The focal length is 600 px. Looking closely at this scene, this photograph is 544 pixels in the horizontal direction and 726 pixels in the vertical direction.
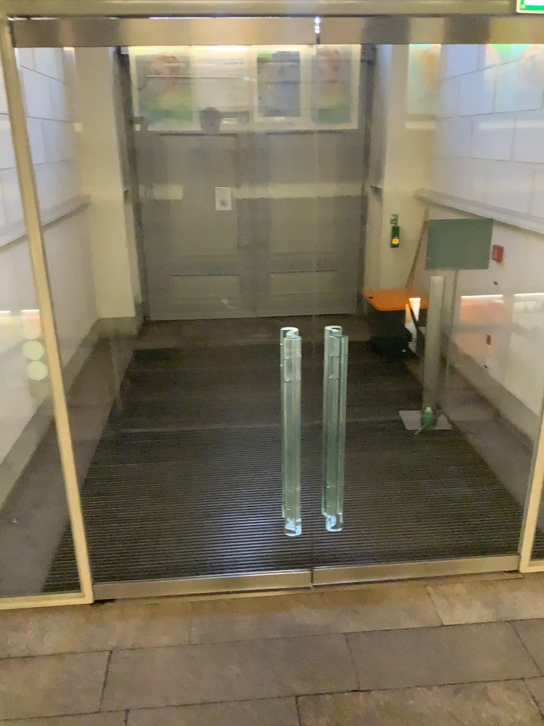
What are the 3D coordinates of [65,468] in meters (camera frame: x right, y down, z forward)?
(-1.05, 0.57, 3.06)

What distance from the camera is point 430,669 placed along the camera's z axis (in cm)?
292

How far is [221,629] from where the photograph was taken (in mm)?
3182

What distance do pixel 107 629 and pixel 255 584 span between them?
0.84 meters

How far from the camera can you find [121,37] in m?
2.49

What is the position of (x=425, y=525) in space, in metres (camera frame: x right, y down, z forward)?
(1.03, 1.13, 4.01)

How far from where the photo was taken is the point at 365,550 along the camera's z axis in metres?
3.77

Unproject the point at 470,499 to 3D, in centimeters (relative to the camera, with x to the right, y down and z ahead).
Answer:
(142, 102, 428)

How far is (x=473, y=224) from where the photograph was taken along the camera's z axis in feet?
15.8

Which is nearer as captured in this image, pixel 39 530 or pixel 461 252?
pixel 39 530

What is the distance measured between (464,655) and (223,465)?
7.71ft

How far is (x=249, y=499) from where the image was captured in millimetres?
4363

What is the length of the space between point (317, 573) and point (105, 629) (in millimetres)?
1216

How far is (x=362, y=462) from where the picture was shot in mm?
4809

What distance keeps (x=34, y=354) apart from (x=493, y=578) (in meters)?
3.68

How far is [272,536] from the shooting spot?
12.9 feet

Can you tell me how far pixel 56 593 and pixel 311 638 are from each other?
4.84ft

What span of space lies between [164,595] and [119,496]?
1139 millimetres

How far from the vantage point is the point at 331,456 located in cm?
487
